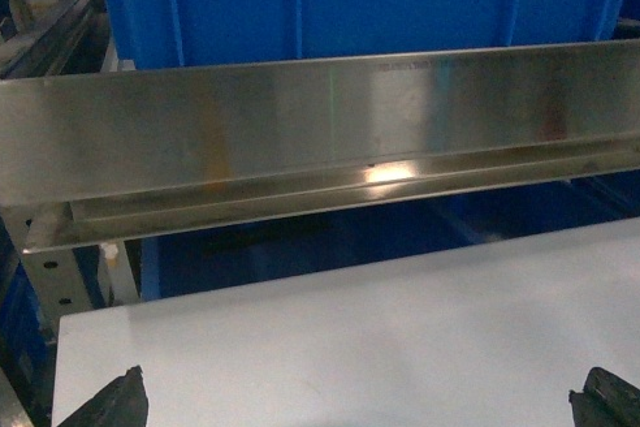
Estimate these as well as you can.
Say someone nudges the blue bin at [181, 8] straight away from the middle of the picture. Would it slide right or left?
left
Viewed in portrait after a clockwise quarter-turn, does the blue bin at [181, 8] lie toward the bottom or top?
top
